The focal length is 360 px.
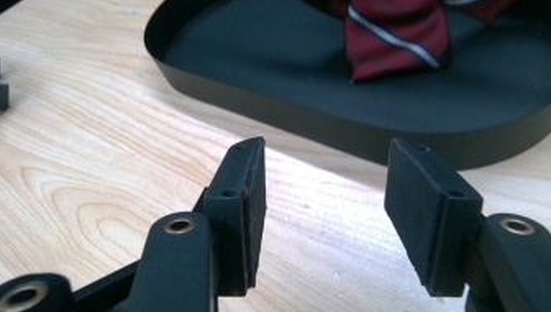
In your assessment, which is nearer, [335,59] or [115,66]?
[335,59]

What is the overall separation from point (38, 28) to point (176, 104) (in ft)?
0.922

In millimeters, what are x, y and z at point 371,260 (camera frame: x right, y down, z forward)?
(42, 45, 153)

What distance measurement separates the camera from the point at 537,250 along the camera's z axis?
5.9 centimetres

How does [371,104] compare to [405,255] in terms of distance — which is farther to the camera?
[371,104]

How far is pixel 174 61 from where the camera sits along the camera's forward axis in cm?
29.3

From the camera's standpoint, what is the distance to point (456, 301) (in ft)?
0.438

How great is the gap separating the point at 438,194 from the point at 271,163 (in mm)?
134

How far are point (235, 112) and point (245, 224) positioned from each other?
0.164 metres

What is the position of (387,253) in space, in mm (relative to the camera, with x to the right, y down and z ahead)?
(49, 42, 152)

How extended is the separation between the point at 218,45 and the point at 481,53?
0.626 feet

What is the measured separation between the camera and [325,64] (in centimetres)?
23.7

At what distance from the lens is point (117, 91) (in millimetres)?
292

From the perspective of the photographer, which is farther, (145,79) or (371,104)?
(145,79)

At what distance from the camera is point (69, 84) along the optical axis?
1.055 feet

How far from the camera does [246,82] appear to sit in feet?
0.815

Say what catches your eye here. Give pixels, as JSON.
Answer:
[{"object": "tie", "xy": [410, 7]}]

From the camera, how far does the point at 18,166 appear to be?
0.264 meters
